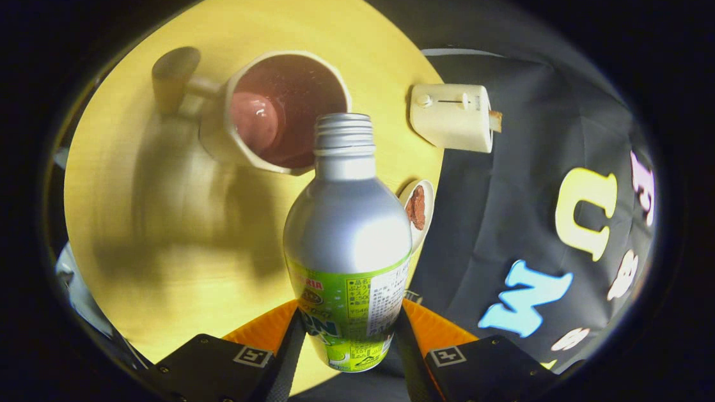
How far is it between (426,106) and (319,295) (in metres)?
0.479

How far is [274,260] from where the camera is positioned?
26.0 centimetres

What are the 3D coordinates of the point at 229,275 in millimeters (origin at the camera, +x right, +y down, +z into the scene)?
(-162, 104, 213)

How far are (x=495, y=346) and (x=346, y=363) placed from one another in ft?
0.335

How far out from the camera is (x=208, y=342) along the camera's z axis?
55 millimetres

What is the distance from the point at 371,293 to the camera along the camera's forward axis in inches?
3.23

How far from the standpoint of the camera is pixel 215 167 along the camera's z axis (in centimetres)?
19.7

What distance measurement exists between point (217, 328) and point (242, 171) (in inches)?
9.97

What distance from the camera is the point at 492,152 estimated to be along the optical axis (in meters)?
0.591

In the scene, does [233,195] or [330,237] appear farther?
[233,195]

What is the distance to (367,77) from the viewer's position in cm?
34.9

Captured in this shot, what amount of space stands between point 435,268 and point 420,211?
334 mm

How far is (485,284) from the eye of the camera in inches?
22.30

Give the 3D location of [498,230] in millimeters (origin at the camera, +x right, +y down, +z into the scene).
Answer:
(463, 98, 568)

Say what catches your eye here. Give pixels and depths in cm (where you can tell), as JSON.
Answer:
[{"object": "yellow wooden table", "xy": [147, 236]}, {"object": "cream toaster", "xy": [452, 115], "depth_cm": 39.2}, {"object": "handled cup", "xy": [270, 109]}]

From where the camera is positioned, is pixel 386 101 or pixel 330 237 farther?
pixel 386 101

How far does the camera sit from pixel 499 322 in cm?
49.7

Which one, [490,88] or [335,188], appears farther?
[490,88]
